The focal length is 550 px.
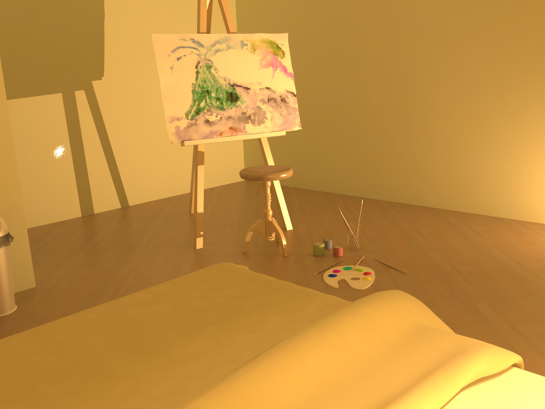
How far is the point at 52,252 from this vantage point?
3.81 meters

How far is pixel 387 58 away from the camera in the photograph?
4.67m

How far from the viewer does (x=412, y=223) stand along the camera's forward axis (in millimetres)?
4168

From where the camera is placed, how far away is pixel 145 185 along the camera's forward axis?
527cm

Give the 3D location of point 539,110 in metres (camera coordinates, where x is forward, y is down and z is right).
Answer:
(3.91, -0.66, 1.89)

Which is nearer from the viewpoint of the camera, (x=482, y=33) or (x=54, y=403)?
(x=54, y=403)

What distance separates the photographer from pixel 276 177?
341cm

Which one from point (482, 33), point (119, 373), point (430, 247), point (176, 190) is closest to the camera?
point (119, 373)

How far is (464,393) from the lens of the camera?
130 centimetres

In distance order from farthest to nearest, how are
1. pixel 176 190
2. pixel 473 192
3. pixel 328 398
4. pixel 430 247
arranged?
pixel 176 190, pixel 473 192, pixel 430 247, pixel 328 398

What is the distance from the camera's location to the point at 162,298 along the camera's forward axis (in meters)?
1.84

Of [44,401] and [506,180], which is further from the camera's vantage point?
[506,180]

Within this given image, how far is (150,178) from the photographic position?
209 inches

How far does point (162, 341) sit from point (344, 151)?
12.7 feet

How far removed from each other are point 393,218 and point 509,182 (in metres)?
0.89

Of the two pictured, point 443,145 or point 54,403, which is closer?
point 54,403

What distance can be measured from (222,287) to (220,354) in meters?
0.48

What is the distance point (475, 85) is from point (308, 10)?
70.3 inches

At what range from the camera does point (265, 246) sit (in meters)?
3.76

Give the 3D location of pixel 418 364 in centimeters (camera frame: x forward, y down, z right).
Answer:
(136, 40, 36)

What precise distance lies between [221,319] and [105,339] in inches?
13.4

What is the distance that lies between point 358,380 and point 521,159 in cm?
328

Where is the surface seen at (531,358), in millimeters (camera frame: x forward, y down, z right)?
(2183, 615, 1033)
